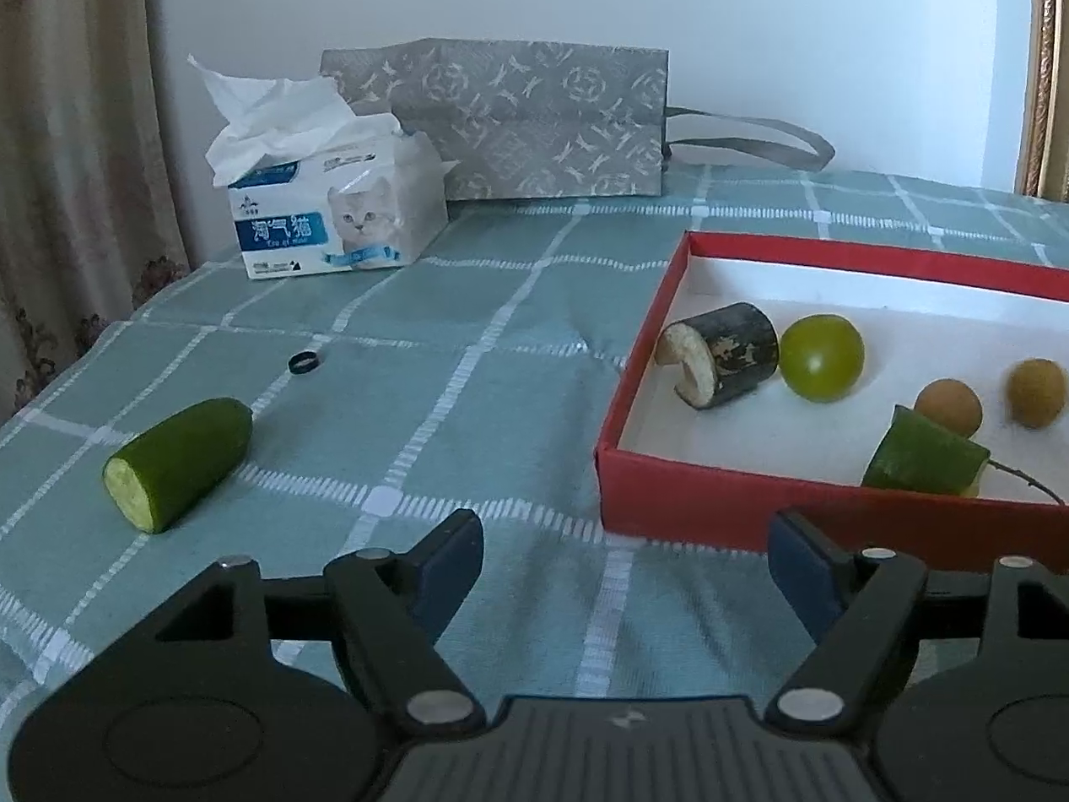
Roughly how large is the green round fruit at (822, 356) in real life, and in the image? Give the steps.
Actual size ~ 3.4 cm
Edge pixels: (822, 314), (822, 403)
Size in the image = 403 - 314 = 89 px
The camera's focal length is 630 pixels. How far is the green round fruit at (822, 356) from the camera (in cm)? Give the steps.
Depth = focal length * actual size / size in the image = 630 * 3.4 / 89 = 24.1 cm
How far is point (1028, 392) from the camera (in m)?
0.222
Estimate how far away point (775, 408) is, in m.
0.247
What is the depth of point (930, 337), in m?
0.292
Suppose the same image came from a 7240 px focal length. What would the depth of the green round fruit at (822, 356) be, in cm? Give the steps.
Depth = focal length * actual size / size in the image = 7240 * 3.4 / 89 = 276.6 cm
